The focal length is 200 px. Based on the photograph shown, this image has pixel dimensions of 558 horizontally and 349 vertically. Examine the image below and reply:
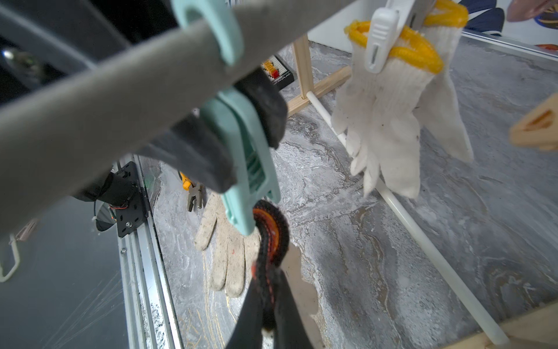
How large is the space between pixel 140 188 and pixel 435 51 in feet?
1.92

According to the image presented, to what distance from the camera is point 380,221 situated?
0.29 meters

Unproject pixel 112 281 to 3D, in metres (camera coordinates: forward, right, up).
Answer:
(0.396, -0.320, -0.210)

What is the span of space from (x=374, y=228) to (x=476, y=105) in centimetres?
25.8

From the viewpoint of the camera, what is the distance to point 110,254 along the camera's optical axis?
430 mm

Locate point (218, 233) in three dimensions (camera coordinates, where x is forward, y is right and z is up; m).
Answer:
(0.367, -0.098, -0.110)

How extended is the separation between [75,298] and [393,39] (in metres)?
0.66

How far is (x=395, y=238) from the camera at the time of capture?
27.4cm

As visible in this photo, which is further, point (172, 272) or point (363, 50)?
point (172, 272)

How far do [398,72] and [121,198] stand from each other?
1.847 ft

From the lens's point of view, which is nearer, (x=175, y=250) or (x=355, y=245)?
(x=355, y=245)

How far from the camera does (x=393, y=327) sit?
9.32 inches

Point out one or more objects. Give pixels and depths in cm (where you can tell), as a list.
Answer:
- white clip (378, 39): 14.2 cm
- teal clip (241, 156)

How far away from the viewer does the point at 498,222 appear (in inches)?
9.74

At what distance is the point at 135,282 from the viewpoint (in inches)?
14.91

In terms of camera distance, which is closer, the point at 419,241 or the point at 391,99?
the point at 391,99

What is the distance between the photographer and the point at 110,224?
46.8 centimetres

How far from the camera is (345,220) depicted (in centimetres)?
30.7
